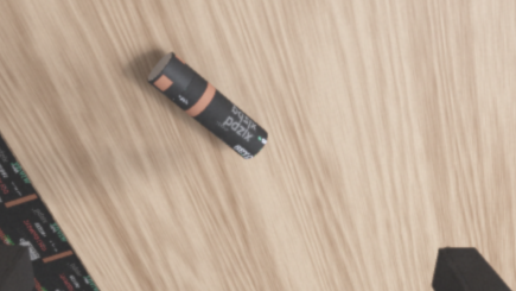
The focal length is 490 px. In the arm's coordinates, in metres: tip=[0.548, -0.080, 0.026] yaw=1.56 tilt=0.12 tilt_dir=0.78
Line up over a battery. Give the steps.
Battery: pixel (208, 106)
Spot straight below the gripper: (218, 137)
Offset right in the image: about -0.003 m
Offset up in the image: about 0.015 m
Image right, in the arm's axes = (cos(yaw), sin(yaw)) = (cos(1.56), sin(1.56)) = (0.011, 1.000)
Image up, in the arm's axes = (-sin(yaw), cos(yaw)) = (-1.000, 0.011)
Move = offset right * image right + offset up * image up = -0.003 * (0.011, 1.000) + 0.015 * (-1.000, 0.011) = (-0.015, -0.003) m
Target = tip + move = (0.548, -0.080) + (-0.015, -0.003) = (0.533, -0.083) m
Distance to move = sqrt((-0.015)^2 + (-0.003)^2) = 0.015 m
Already lined up (within 0.02 m)? 0.015 < 0.02, so yes
